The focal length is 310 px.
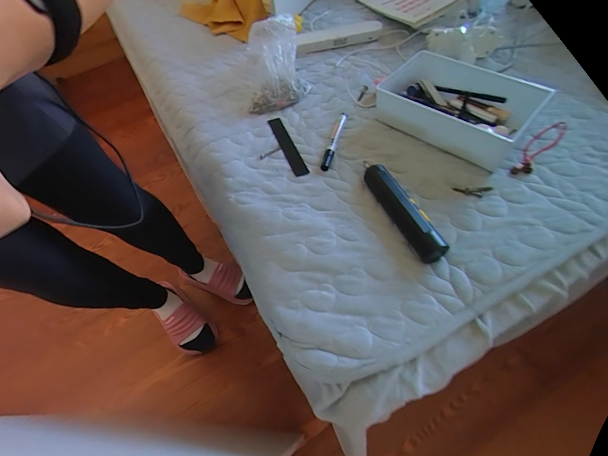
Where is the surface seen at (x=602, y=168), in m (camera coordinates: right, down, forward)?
(0.439, -0.087, 0.458)

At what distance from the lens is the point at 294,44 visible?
1.921 ft

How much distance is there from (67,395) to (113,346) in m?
0.14

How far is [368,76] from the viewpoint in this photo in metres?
0.61

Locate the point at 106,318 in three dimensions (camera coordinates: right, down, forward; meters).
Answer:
(-0.542, 0.248, 0.853)

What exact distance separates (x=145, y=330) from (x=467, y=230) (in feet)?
2.69

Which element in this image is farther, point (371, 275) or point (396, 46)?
point (396, 46)

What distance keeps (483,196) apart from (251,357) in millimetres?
644

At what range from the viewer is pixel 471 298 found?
1.169 feet

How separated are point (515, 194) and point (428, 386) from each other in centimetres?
28.9

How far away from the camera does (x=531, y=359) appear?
73.3cm

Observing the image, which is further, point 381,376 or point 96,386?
point 96,386

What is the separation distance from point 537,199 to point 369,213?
0.758ft

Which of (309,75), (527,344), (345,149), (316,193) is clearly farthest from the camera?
(527,344)

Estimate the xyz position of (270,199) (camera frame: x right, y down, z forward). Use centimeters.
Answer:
(-5.0, -4.3, 46.2)

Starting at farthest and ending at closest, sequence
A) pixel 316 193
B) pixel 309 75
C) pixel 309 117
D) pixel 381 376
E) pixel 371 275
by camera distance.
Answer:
pixel 309 75, pixel 309 117, pixel 316 193, pixel 371 275, pixel 381 376

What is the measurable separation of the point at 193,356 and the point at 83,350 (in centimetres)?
29.5

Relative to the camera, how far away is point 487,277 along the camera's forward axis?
0.37 meters

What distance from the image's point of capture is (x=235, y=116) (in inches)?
22.56

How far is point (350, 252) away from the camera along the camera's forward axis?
0.40 metres

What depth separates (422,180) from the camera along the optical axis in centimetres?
46.3

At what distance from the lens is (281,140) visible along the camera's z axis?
0.55 m

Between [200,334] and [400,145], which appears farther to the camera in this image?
[200,334]
